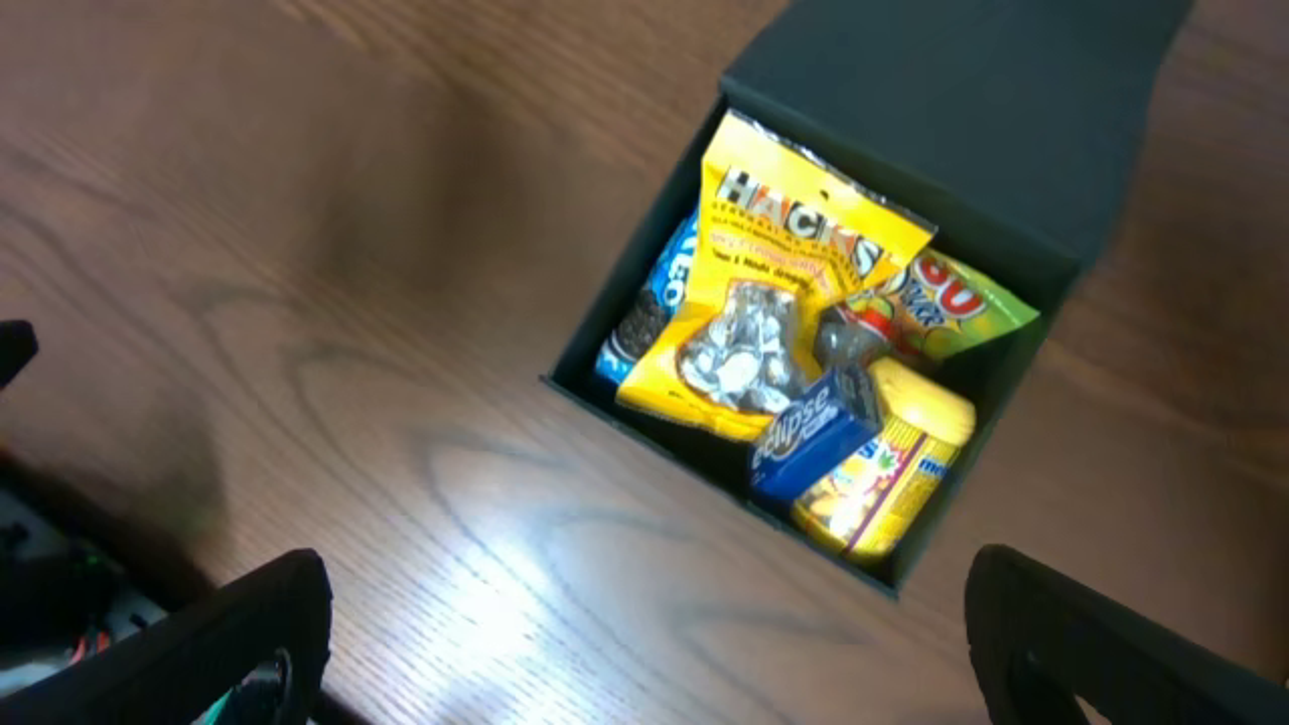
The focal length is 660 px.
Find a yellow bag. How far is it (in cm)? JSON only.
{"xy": [802, 238], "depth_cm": 31.9}
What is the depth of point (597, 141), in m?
0.429
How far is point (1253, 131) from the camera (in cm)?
36.8
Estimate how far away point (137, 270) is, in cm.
47.1
